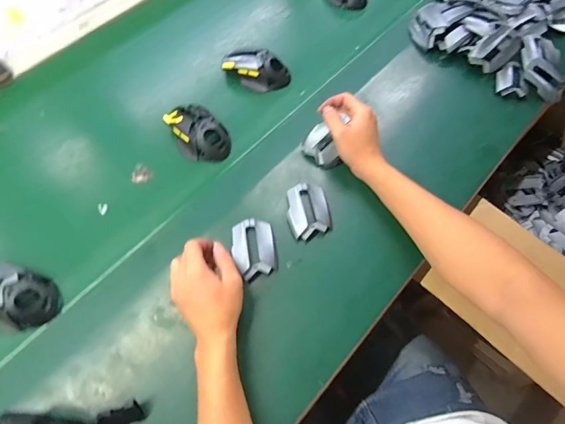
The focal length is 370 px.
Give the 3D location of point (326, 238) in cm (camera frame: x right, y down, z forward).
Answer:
(6.1, 3.7, 51.3)

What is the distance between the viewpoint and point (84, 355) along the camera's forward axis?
0.460 m

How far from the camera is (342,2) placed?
701mm

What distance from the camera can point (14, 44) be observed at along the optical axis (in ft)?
2.247

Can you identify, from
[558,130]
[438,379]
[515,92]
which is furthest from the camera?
[558,130]

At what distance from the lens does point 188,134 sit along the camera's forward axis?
0.568 meters

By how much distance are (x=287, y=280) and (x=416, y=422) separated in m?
0.253

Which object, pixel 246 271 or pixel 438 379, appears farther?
pixel 438 379

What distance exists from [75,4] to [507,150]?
0.818 metres

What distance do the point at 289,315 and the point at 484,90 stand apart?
48.4cm

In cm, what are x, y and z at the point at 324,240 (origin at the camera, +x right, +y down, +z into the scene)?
(5.9, 3.9, 51.2)

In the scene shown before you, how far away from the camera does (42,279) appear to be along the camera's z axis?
0.495 meters

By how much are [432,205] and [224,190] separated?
0.466m

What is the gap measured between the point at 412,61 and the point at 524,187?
0.314 metres

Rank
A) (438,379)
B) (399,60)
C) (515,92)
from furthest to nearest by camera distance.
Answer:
(399,60) → (515,92) → (438,379)

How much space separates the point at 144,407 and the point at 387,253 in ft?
1.142

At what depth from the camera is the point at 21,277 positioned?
483 mm

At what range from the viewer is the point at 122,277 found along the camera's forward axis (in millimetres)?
481

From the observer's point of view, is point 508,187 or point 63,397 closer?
point 63,397

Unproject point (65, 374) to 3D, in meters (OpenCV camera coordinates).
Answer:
(-0.250, 0.189, 0.452)

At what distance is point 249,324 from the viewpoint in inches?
18.50

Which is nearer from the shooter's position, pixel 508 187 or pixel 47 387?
pixel 47 387

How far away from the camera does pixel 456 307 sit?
49.4 centimetres
